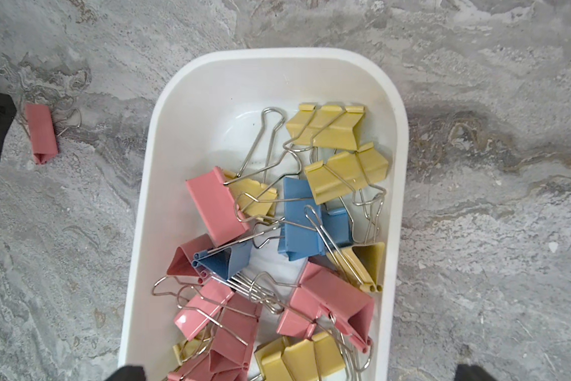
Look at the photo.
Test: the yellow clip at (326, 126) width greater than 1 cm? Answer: yes
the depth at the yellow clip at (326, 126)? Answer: Looks like 22.7 cm.
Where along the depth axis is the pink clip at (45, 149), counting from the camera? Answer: 32.6 cm, roughly.
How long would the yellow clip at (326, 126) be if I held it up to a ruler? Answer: That's around 5.1 cm.
